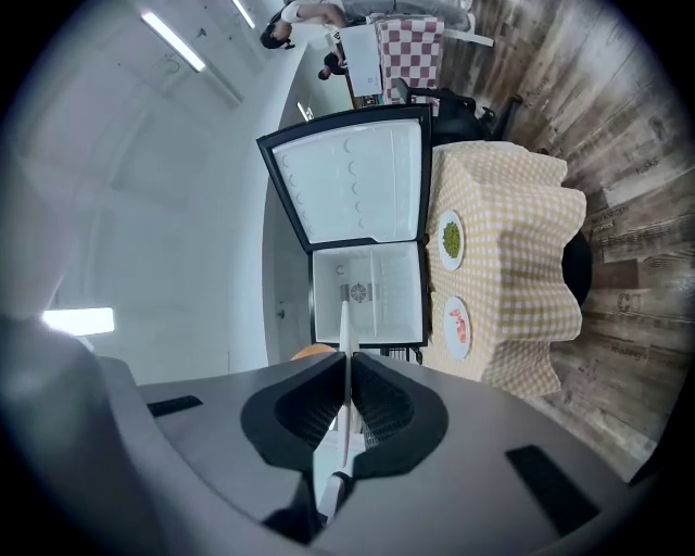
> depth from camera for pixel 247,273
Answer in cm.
~169.1 centimetres
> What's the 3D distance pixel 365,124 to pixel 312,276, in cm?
~54.9 centimetres
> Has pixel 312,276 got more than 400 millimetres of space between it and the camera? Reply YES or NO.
YES
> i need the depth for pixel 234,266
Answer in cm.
~174.0 centimetres
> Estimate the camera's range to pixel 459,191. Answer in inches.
~11.9 inches
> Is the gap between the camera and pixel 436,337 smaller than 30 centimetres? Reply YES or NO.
NO
